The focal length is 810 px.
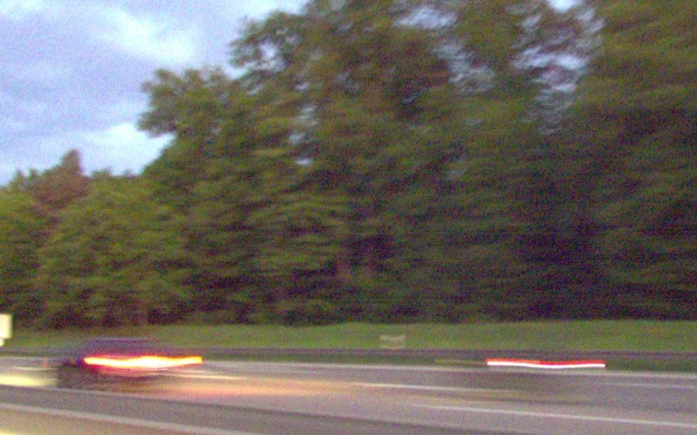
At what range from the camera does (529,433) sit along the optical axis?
36.7 feet

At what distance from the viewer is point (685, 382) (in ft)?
69.6

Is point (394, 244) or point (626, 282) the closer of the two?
point (626, 282)

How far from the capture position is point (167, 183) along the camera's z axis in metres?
83.2

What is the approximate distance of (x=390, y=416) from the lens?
46.6 ft

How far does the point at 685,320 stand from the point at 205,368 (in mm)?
28028

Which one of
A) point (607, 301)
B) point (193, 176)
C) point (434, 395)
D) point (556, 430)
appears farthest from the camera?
point (193, 176)

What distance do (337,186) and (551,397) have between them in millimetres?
49087

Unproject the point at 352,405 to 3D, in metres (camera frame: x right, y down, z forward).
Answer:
(0.08, 3.81, 16.75)

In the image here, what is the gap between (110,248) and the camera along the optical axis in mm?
67941

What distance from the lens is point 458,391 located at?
19742mm

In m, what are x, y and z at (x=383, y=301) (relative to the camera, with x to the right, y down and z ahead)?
(2.60, 5.82, 58.04)

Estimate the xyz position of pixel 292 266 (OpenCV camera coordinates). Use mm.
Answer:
(-4119, 3674, 62443)

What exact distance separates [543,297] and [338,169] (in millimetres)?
22661

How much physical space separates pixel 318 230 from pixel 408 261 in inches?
378

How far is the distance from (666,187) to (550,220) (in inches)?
482

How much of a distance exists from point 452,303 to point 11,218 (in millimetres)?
48493

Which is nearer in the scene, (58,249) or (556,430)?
(556,430)

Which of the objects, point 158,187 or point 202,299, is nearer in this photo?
point 202,299

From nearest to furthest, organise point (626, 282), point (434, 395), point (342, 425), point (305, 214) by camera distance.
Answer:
1. point (342, 425)
2. point (434, 395)
3. point (626, 282)
4. point (305, 214)

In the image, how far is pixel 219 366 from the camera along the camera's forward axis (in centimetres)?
1951

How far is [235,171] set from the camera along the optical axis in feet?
226

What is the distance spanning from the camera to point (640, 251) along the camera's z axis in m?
38.6
